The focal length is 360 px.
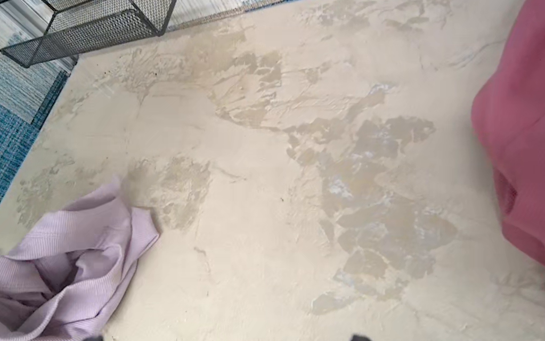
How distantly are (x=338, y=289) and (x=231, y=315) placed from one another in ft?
0.31

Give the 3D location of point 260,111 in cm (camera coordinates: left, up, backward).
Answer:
(1.6, 6.2, -40.2)

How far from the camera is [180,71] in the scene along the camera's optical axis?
50.6 centimetres

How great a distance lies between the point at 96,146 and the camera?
0.51 m

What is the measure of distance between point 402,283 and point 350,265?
37mm

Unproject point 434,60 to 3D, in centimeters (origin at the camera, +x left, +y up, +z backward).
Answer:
(-14.2, 9.3, -34.2)

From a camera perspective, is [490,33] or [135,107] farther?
[135,107]

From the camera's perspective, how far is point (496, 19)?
1.105ft

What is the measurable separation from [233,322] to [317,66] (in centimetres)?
25.6

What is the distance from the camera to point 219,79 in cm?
45.9

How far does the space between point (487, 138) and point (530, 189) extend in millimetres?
52

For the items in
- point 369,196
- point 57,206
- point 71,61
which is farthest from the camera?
point 71,61

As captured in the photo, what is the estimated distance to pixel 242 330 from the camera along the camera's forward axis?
300mm

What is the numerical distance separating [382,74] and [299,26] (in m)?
0.13

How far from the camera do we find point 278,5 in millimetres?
496

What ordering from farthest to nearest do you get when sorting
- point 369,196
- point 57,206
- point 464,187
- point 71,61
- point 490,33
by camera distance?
point 71,61 → point 57,206 → point 490,33 → point 369,196 → point 464,187

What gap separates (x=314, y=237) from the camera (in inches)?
12.28

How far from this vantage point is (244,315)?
12.04 inches

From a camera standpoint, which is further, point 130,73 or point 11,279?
point 130,73

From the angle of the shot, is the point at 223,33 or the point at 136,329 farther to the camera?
the point at 223,33

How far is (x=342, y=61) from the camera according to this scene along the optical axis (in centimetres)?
38.6

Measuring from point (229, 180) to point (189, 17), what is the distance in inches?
12.52

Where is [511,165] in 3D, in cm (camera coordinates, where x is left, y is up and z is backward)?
(-12.5, 0.3, -21.1)
